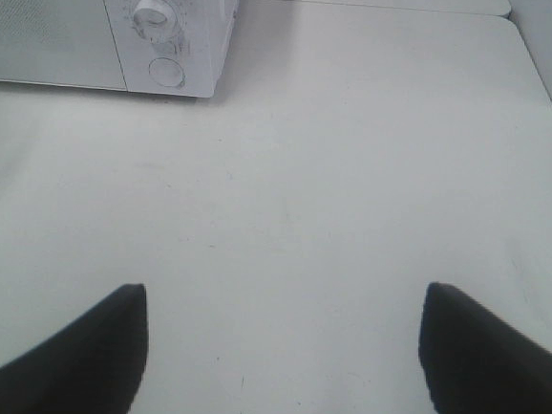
How much jaw opening does the round button at x=166, y=73 require? -> 1.4in, roughly.
